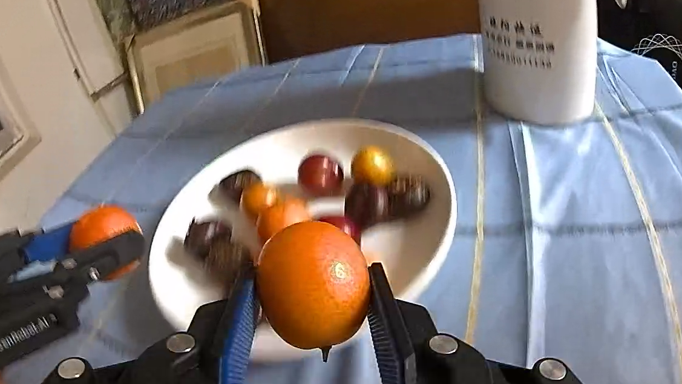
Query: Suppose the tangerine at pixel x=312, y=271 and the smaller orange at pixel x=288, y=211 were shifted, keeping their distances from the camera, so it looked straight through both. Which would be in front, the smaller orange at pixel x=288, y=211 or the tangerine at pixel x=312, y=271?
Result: the tangerine
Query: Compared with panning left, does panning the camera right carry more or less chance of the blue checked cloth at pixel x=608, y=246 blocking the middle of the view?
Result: more
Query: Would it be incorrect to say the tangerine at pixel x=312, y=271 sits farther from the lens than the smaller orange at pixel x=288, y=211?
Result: yes
